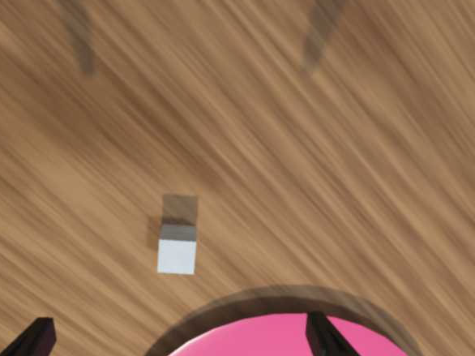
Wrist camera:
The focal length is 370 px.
How far forward, along the gripper's axis, is the cube from the tips of the jaws? Reply in plain English.
Answer: Something like 7.5 cm.
Should the arm shift up or down, in the image from its camera, to be aimed at the spot at pixel (53, 205)? Reply in plain English.
Answer: That's a move up.
From the wrist camera view, how far is the spot at pixel (96, 315) from the fingertips? Reply in plain English.
Answer: Approximately 13.9 cm.
